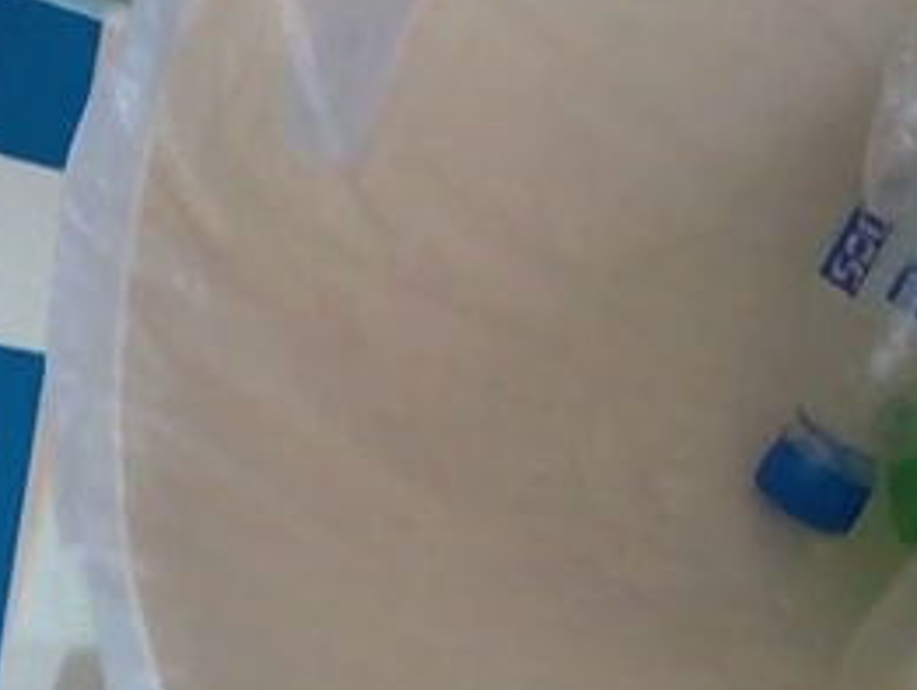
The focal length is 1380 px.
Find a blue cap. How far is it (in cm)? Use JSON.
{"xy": [813, 492], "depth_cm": 40.8}
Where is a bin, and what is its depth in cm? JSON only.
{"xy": [463, 166], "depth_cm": 35.4}
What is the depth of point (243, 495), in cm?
30.3
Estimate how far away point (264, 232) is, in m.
0.325
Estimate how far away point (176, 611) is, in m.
0.276
